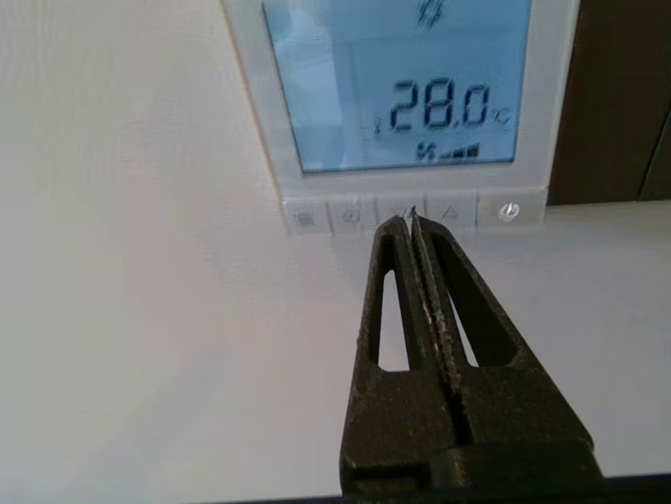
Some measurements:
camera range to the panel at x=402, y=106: 0.121m.
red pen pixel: Can't see any red pen.
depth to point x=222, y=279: 0.194m.
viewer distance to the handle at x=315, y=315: Not visible.
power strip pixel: Not found.
